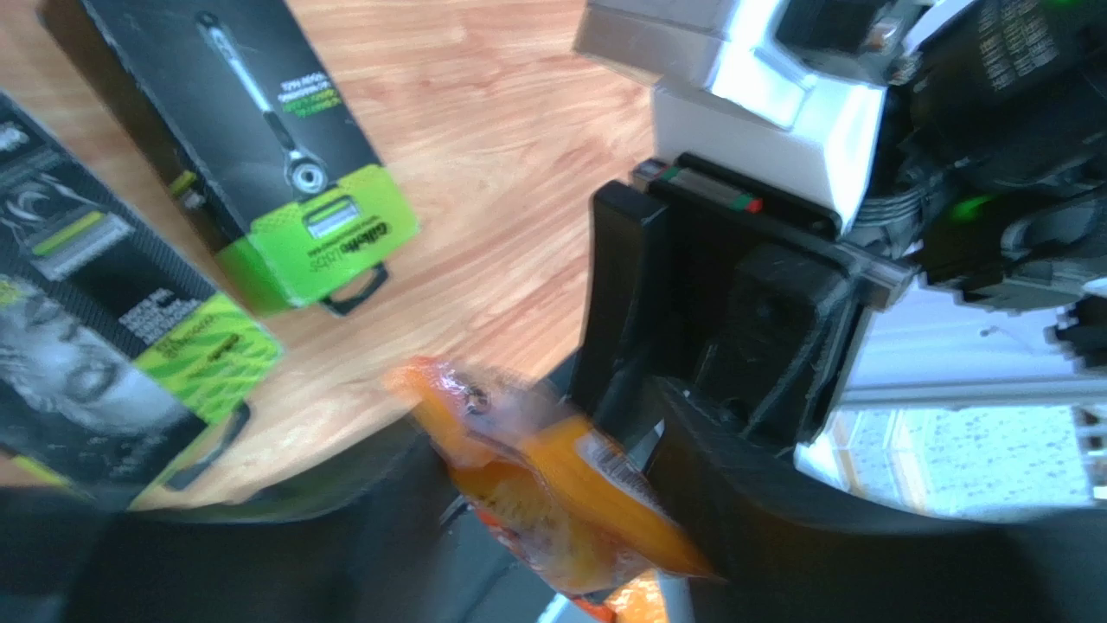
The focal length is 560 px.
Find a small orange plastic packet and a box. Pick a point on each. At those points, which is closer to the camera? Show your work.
Small orange plastic packet: pixel (547, 478), depth ≈ 10.3 cm
Box: pixel (209, 76), depth ≈ 28.0 cm
Comparison: 10.3 < 28.0
Answer: small orange plastic packet
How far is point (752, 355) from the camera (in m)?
0.138
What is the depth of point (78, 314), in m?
0.230
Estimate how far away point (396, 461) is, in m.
0.090
